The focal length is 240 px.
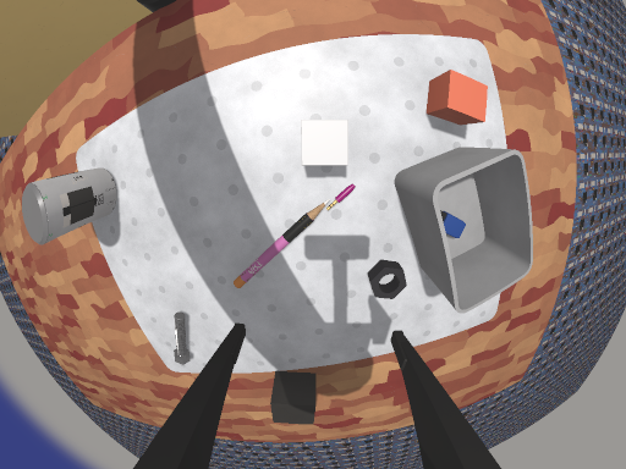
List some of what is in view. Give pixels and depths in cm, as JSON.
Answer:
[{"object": "block", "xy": [324, 142], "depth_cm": 19.2}, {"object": "plug", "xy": [341, 196], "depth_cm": 23.9}, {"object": "marker", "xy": [279, 246], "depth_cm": 25.1}, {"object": "nut", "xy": [391, 285], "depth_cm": 27.0}, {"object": "bin", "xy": [487, 218], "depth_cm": 23.7}]

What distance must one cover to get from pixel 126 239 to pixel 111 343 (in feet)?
0.885

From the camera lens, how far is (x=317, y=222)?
25.5cm

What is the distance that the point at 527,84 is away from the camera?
0.191 m

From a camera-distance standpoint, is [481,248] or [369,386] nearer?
[481,248]

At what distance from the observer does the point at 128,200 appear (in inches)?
9.70

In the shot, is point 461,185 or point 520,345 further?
point 520,345

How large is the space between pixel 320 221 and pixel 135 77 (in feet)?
0.957

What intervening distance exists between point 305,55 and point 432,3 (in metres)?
0.176

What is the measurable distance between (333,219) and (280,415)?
11.36 inches

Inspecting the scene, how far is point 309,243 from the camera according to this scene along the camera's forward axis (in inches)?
10.35

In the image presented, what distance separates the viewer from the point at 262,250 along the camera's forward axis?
26.6cm

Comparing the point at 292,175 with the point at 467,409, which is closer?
the point at 292,175

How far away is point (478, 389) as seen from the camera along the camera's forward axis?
374mm

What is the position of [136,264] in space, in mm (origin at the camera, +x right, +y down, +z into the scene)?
(-244, 41, 275)

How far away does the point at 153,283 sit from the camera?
0.932 feet

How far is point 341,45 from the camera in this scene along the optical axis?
0.195m

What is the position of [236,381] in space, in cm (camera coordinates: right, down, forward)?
(-12.8, 24.7, 34.5)
